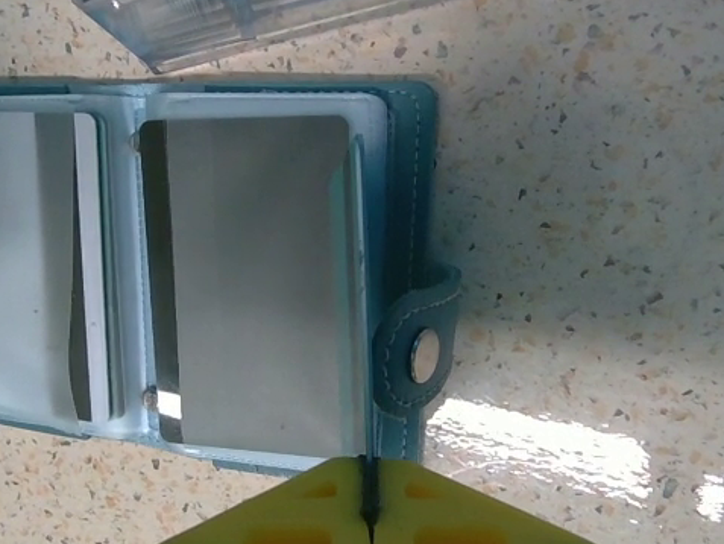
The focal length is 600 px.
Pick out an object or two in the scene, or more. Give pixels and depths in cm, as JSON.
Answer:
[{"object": "grey panel", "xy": [257, 281], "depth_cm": 14.9}]

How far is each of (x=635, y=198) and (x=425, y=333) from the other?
0.181 feet

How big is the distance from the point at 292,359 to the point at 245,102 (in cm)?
6.4

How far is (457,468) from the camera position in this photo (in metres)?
0.153

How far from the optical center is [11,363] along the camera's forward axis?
0.569 feet

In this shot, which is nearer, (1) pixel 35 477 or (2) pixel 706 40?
(2) pixel 706 40

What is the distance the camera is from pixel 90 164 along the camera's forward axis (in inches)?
6.12

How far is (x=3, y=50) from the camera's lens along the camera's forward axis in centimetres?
16.9

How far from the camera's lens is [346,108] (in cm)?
13.7

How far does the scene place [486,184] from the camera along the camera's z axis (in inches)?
5.47

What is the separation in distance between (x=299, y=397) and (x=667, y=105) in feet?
0.355

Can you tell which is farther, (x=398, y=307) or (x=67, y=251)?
(x=67, y=251)

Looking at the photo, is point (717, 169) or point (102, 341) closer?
point (717, 169)

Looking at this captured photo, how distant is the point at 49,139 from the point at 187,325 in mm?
62

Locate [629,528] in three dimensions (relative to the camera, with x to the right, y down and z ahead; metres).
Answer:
(0.065, 0.063, 0.144)

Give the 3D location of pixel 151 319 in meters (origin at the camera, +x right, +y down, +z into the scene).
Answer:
(-0.057, 0.013, 0.160)

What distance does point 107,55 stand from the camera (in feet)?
0.526

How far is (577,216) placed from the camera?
13.5cm
